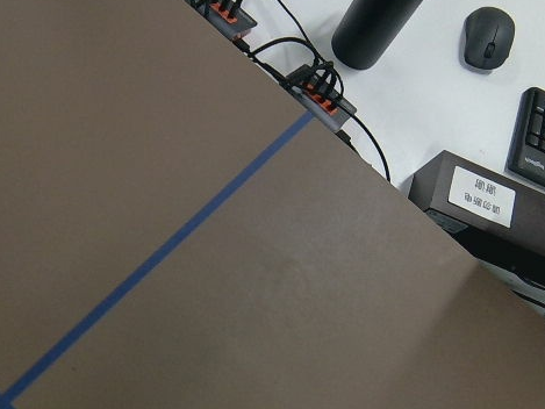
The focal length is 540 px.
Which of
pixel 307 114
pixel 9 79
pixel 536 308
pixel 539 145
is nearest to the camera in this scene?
pixel 9 79

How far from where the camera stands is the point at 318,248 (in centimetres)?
52.4

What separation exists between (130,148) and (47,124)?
3.15 inches

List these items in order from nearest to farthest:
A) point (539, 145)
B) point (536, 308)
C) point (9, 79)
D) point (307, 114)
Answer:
point (9, 79)
point (307, 114)
point (536, 308)
point (539, 145)

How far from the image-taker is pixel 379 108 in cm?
72.8

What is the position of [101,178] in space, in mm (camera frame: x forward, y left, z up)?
(491, 159, 24)

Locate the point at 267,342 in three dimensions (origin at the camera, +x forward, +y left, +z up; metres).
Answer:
(0.480, 0.004, -0.124)

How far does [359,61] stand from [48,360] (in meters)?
0.529

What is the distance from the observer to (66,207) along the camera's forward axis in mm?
473

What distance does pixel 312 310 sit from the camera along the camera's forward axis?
0.501 metres

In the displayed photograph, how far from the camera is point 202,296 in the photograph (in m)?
0.478

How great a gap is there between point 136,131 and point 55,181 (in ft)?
0.297

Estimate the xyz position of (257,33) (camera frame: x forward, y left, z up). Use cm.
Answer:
(71.8, 2.0, 22.7)

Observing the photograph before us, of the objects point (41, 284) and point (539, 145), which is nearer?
point (41, 284)

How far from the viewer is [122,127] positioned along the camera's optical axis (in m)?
0.513

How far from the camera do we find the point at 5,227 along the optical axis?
1.487 feet

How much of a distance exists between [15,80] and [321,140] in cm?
30.7

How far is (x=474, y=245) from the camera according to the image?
65.7cm

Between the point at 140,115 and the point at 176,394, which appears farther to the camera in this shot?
the point at 140,115

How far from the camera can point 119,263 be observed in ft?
1.539

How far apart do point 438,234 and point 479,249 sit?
0.126 m

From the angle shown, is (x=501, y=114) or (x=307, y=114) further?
(x=501, y=114)

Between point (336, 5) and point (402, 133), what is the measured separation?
208 millimetres
